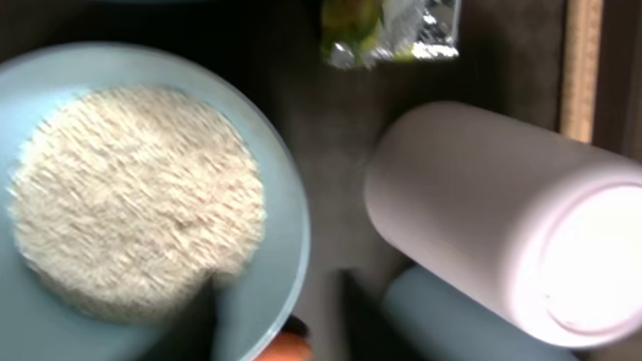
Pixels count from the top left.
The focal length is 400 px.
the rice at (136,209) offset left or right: left 2.1 inches
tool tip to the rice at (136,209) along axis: 2.2 inches
